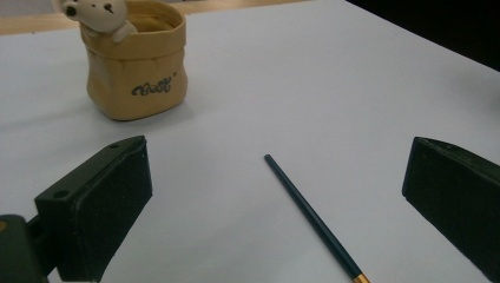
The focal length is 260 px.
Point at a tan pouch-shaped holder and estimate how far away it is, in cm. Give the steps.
Pixel: (138, 78)
Endpoints: (89, 65), (183, 54)
Apparent size = √((183 − 89)² + (65 − 54)²) = 95 px
True size ≈ 7.1 cm
Distance from the camera = focal length × true size ÷ apparent size = 260 × 7.1 ÷ 95 = 19.4 cm
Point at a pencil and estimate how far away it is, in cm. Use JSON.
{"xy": [326, 234], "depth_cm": 17.3}
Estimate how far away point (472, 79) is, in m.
0.40
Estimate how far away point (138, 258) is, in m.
0.15
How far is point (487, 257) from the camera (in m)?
0.06
